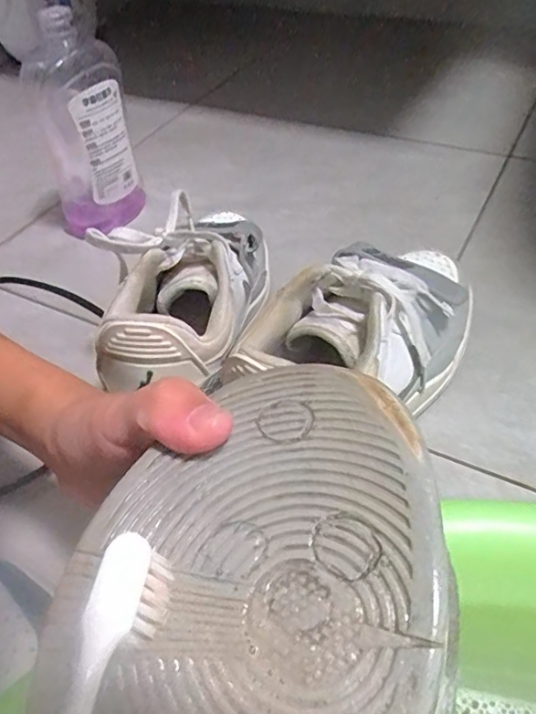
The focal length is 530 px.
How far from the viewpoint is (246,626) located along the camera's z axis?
0.118 metres

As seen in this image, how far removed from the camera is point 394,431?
14.3 cm

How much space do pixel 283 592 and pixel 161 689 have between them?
3.4cm

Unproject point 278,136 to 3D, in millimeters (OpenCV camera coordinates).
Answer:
(11, -260, 653)

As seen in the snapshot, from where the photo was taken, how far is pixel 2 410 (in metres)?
0.220

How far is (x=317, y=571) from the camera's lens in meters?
0.122

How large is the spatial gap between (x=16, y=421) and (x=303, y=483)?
0.458 feet

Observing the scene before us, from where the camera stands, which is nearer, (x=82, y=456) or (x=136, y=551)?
(x=136, y=551)

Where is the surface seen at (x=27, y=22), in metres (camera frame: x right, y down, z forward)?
(-0.351, -0.485, 0.796)

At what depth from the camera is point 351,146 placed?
0.651 meters

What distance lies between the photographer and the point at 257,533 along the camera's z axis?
0.426 ft

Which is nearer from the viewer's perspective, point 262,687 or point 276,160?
point 262,687

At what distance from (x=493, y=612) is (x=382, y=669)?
0.080 metres

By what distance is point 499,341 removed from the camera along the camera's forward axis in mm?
408

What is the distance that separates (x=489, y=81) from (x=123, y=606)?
78.5cm

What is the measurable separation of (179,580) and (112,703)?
0.096 feet

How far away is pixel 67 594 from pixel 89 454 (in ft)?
0.194

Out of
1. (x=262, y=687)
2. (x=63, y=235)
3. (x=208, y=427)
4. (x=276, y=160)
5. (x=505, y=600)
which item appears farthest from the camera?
(x=276, y=160)

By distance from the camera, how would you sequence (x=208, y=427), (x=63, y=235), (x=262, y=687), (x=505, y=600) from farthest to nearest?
(x=63, y=235) > (x=505, y=600) > (x=208, y=427) > (x=262, y=687)

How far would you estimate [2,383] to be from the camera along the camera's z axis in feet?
0.723

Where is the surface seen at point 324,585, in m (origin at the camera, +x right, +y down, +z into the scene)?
(0.013, 0.053, 0.120)

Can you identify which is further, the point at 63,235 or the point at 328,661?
the point at 63,235

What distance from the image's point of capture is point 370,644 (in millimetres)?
112
